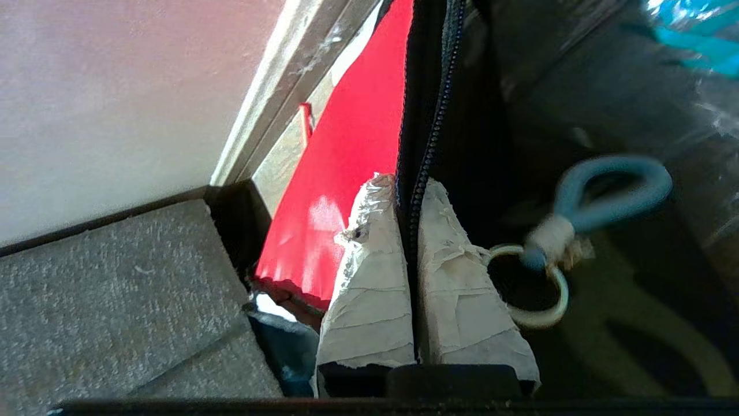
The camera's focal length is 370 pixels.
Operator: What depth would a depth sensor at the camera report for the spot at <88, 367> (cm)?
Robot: 52.3 cm
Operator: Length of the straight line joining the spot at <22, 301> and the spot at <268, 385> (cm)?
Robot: 37.8 cm
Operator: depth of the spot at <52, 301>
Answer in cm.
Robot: 52.4 cm
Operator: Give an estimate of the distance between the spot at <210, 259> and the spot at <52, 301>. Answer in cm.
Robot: 21.6 cm
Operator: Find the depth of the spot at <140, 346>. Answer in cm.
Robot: 55.6 cm
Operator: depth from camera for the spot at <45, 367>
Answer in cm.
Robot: 50.3 cm
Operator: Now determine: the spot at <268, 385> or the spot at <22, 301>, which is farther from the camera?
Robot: the spot at <268, 385>
